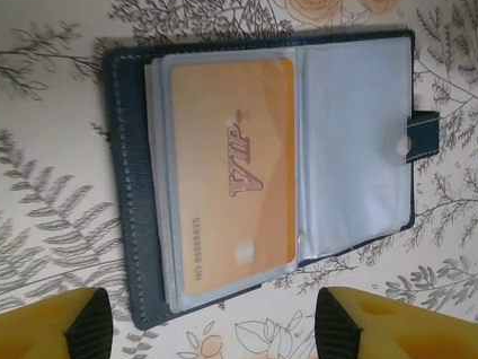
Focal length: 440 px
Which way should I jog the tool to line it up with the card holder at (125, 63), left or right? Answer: left
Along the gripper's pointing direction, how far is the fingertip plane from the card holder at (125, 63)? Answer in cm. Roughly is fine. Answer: 7 cm
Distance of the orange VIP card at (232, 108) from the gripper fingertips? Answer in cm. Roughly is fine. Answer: 8 cm
